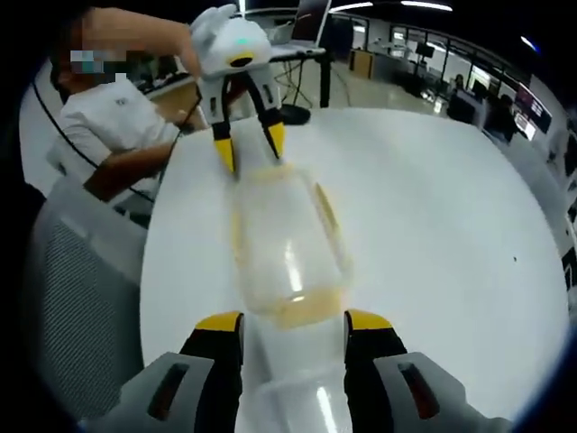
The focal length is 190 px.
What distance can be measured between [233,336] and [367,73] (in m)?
4.99

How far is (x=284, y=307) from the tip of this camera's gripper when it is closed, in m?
0.05

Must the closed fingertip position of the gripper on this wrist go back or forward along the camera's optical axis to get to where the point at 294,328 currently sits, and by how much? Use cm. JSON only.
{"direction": "forward", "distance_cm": 3.0}

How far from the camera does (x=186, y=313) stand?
0.16m

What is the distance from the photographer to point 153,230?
8.82 inches

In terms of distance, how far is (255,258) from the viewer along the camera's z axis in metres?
0.20

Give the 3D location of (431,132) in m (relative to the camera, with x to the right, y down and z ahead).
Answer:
(0.380, -0.247, 0.374)

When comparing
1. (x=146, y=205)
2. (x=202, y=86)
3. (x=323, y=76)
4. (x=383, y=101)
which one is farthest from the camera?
(x=383, y=101)

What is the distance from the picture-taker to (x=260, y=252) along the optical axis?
203mm

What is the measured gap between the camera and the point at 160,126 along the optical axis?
51.5cm

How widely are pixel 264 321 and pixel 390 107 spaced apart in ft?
10.62

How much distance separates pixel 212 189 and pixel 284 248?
143mm

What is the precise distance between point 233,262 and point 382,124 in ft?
1.41

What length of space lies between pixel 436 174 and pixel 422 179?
51 mm

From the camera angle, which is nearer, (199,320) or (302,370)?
(302,370)

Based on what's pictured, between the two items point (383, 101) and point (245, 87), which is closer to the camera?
point (245, 87)

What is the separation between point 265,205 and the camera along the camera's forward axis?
23.9cm

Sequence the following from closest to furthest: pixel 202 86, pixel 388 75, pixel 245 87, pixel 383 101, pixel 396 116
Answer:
1. pixel 202 86
2. pixel 245 87
3. pixel 396 116
4. pixel 383 101
5. pixel 388 75

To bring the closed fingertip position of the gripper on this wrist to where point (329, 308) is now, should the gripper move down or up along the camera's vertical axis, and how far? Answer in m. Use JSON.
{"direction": "down", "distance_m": 0.026}

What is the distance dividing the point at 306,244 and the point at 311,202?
0.197 ft

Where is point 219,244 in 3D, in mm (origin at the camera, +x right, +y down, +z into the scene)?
(-84, 25, 210)

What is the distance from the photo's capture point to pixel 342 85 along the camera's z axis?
2796 mm

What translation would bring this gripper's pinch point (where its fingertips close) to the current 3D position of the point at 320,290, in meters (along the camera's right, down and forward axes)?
(0.017, 0.011, 0.050)

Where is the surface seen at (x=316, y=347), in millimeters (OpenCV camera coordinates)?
(23, 114, 146)

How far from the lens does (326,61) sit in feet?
1.52

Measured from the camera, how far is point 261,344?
5.90 inches

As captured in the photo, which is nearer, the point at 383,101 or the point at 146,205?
the point at 146,205
